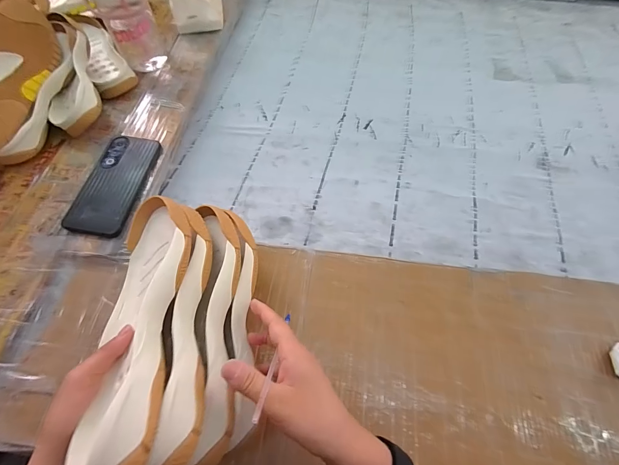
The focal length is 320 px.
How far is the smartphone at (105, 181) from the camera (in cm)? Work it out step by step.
Edge pixels: (139, 138), (87, 235)
True size across the view ~ 16.2 cm
Apparent size = sqrt((139 - 87)**2 + (235 - 138)**2) = 110 px
Depth = focal length * true size / apparent size = 320 * 16.2 / 110 = 47.1 cm
